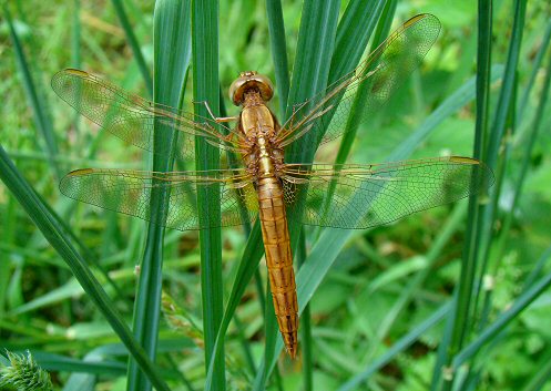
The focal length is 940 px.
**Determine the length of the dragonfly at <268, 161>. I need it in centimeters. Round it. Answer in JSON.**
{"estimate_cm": 6}

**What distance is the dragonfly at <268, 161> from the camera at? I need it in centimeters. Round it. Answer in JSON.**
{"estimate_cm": 14}

